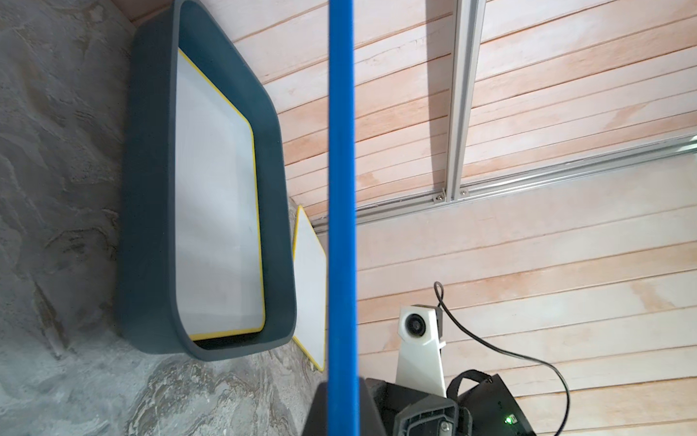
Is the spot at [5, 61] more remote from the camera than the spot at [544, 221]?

No.

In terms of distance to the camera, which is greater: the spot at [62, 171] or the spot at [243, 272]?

spot at [243, 272]

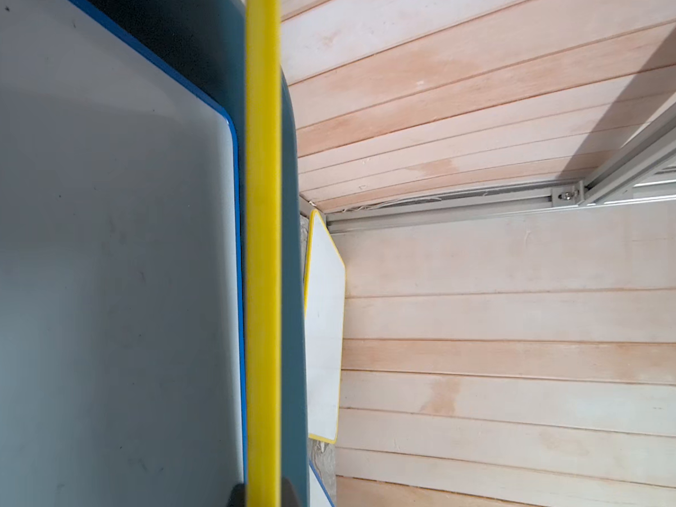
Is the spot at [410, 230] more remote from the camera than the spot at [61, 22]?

Yes.

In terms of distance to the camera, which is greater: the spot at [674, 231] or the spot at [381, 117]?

spot at [674, 231]

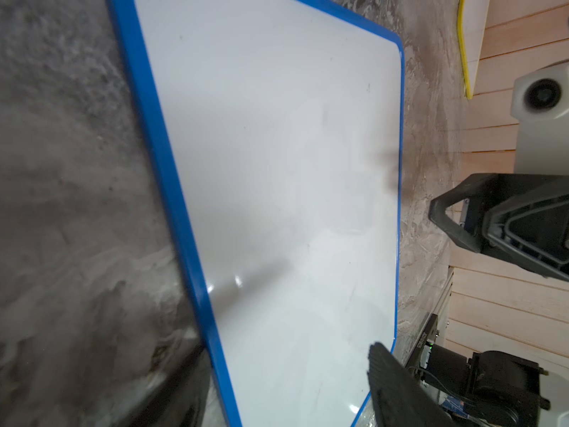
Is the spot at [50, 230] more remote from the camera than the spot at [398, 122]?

No.

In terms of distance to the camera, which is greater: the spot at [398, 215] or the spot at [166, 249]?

spot at [398, 215]

